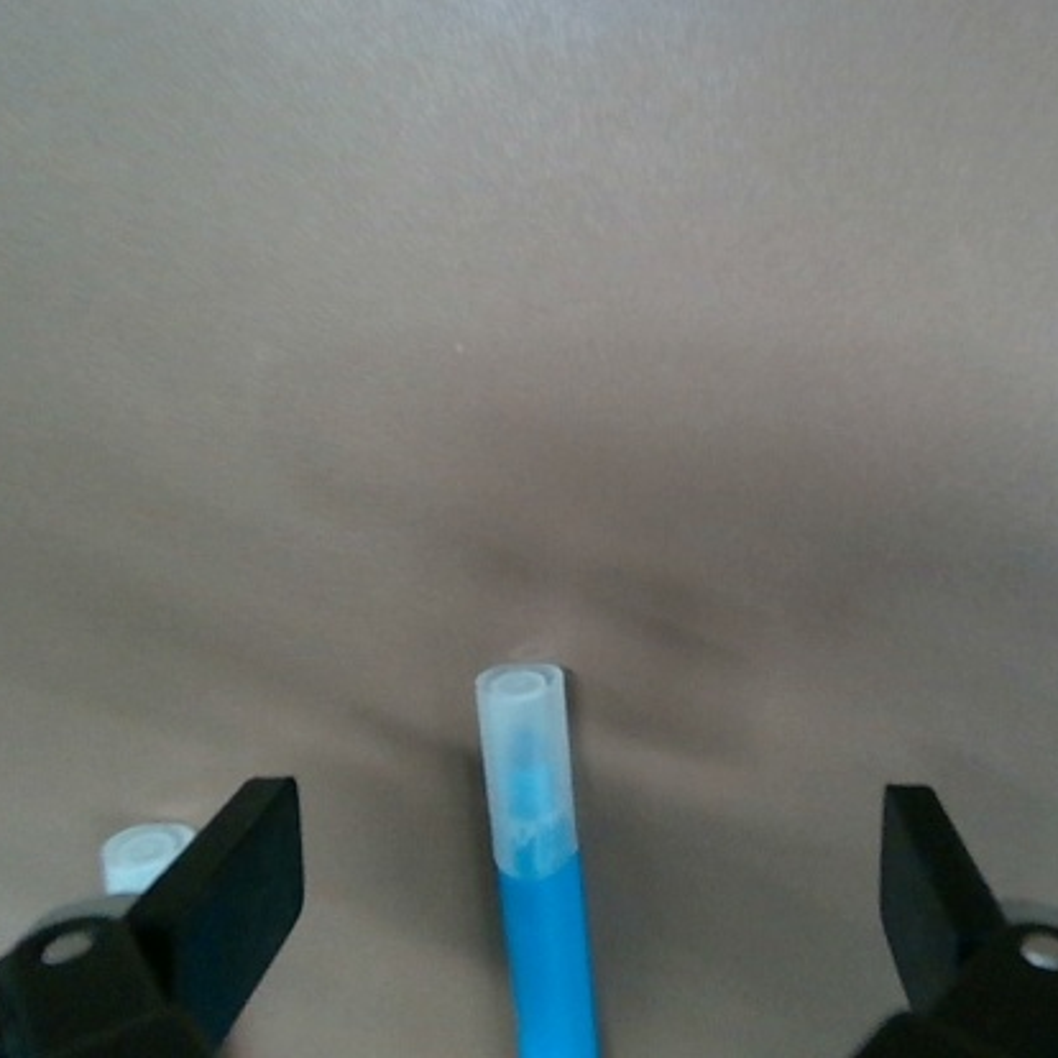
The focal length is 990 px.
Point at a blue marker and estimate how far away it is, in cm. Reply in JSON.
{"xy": [543, 880], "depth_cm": 17.7}
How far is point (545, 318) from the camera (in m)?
0.165
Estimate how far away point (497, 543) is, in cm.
17.3
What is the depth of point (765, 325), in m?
0.164
